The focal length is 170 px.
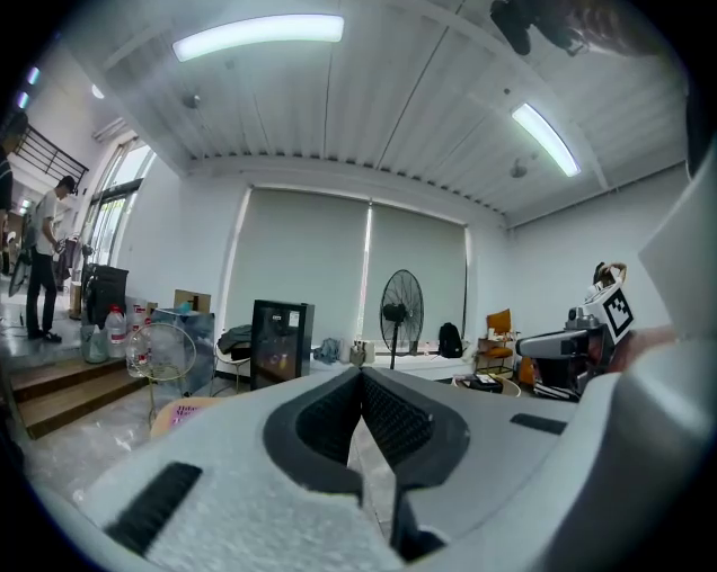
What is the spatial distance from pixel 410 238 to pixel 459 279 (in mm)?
1080

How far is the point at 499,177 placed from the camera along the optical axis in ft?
5.652

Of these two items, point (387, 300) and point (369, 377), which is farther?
point (387, 300)

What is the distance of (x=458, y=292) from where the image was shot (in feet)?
8.353

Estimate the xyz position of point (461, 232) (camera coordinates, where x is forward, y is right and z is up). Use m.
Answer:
(2.671, 1.830, 0.946)

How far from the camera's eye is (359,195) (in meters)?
2.258

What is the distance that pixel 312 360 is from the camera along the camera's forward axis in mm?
1863

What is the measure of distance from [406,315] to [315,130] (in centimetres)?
225.6

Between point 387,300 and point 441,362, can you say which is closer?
point 387,300

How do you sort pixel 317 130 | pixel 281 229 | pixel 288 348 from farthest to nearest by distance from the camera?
pixel 281 229 → pixel 317 130 → pixel 288 348

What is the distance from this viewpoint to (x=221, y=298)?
1761 millimetres

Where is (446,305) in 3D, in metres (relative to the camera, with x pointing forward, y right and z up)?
(2.485, 1.387, -0.313)

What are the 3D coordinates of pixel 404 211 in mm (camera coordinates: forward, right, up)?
(2481, 716, 1175)

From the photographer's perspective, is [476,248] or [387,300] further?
[476,248]

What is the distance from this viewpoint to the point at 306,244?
2.156 metres

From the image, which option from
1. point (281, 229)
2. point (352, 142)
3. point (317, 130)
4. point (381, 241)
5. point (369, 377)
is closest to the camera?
point (369, 377)

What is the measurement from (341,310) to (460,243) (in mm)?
2297

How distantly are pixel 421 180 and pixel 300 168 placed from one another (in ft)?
5.712

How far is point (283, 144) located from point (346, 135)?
0.828 m

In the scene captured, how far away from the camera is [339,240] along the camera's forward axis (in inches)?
88.68

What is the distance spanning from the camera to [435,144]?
5.006 ft

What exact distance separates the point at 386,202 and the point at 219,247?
7.719ft

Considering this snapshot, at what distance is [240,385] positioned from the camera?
156.6cm
